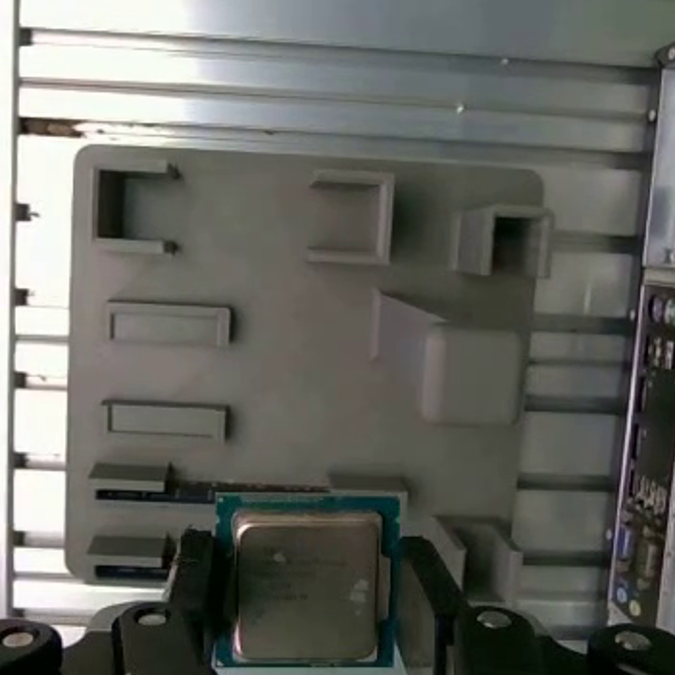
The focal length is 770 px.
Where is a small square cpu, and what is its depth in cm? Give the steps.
Location: (312, 552)
Endpoints: (308, 495), (308, 664)
Apparent size = 664 - 495 = 169 px
Real size ≈ 3.5 cm
Depth = focal length * real size / apparent size = 770 * 3.5 / 169 = 15.9 cm
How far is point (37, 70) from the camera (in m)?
0.349
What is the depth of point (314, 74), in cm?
35.2
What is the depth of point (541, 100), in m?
0.356
